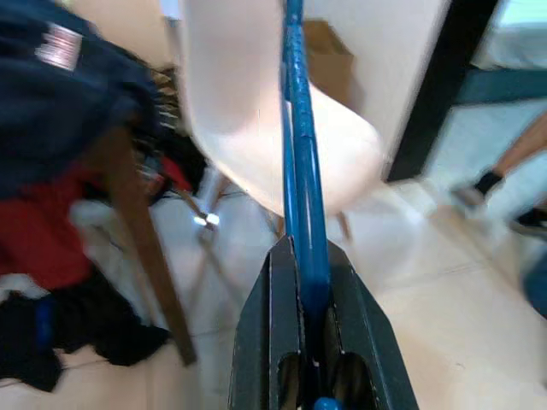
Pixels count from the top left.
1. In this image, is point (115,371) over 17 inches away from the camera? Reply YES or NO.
YES
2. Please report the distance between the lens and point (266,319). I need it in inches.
I'd say 2.7 inches.
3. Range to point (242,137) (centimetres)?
About 83.2 centimetres from the camera.
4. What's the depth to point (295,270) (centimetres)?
It's 8.1 centimetres away.
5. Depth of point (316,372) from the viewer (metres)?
Close to 0.071 metres.
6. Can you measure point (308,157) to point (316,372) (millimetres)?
Looks like 53 millimetres.
